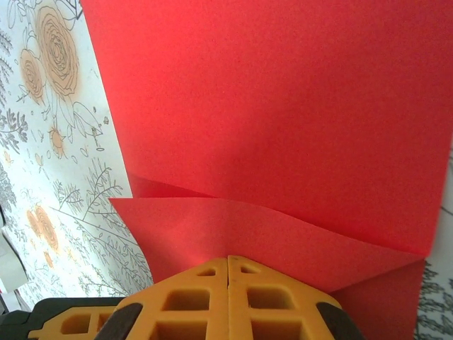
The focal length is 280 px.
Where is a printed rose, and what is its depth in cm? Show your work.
Position in the image: (29, 61)
Endpoints: (27, 49), (36, 102)
Span in pixels = √((36 − 27)² + (102 − 49)²) = 54 px
Physical span ≈ 2.9 cm
Distance from the camera = focal length × physical span ÷ span in pixels = 280 × 2.9 ÷ 54 = 15.0 cm
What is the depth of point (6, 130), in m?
0.227
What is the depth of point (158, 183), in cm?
10.7
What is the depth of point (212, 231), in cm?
9.2
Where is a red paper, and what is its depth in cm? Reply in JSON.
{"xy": [306, 109], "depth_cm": 6.1}
